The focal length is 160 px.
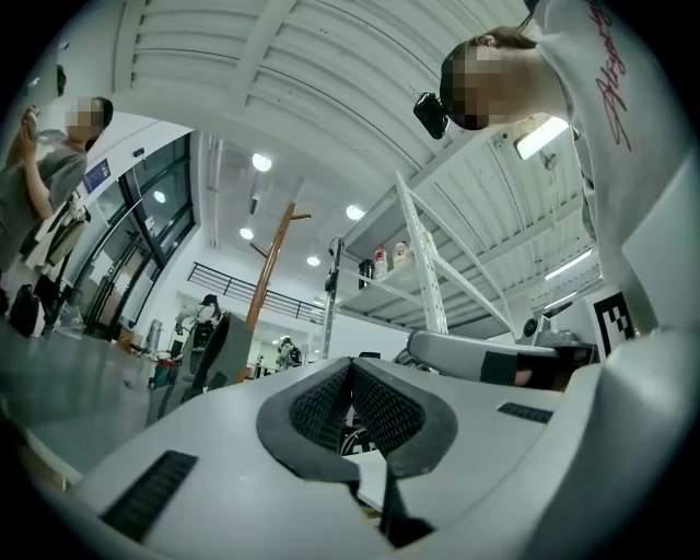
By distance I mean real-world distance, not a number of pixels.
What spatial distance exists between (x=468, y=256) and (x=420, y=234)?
2.856 ft

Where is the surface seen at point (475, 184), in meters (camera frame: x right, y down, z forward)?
(1.490, -1.123, 1.517)

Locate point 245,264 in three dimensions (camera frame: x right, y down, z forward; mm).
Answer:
(-4036, -573, 5797)

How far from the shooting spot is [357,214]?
177.36 inches

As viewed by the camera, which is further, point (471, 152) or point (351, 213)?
point (351, 213)

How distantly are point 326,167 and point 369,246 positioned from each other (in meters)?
0.931

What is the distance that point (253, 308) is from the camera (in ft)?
1.449

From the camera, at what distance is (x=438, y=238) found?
1.012 m

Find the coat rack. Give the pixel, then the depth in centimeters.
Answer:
[268,266], 51.7 centimeters

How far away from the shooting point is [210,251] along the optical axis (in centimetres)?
514.7

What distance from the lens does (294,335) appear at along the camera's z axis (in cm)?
610.4

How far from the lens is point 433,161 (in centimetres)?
138.1

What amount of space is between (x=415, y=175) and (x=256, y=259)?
6.388 m

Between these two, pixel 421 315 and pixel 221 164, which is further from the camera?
pixel 221 164

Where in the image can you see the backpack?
[26,311]

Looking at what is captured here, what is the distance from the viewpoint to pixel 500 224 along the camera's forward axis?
6.232 ft

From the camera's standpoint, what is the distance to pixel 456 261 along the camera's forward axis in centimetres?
120.4

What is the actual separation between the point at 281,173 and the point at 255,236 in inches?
109.28

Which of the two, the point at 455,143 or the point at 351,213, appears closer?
the point at 455,143
